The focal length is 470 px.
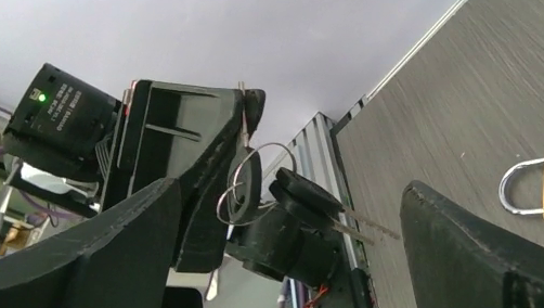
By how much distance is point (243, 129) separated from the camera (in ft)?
0.67

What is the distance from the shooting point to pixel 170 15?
2.352 ft

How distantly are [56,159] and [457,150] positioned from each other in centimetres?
40.7

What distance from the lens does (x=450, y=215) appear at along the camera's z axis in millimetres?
106

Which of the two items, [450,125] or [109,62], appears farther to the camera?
[109,62]

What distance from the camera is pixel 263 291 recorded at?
2.427ft

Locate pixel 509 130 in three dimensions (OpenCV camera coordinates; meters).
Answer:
(0.247, -0.024, 0.471)

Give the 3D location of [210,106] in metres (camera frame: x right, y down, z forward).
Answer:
(-0.028, -0.022, 0.217)

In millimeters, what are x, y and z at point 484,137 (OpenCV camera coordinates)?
(231, -18, 496)

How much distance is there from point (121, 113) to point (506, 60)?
441 millimetres

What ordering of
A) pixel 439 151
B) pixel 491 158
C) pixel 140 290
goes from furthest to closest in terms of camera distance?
1. pixel 439 151
2. pixel 491 158
3. pixel 140 290

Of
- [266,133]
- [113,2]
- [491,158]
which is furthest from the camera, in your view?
[266,133]

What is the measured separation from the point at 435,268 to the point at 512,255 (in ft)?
0.10

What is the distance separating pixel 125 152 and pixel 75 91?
0.09 meters

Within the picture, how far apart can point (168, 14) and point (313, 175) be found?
0.34 m

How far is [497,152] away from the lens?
1.550 ft

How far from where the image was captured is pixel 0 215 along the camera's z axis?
0.63 metres

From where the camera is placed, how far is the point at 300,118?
858 mm

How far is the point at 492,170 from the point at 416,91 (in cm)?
19.7

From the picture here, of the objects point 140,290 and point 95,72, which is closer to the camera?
point 140,290

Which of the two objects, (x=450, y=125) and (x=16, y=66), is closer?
(x=450, y=125)

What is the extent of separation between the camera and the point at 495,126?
1.601ft

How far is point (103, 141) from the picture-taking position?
1.057 ft
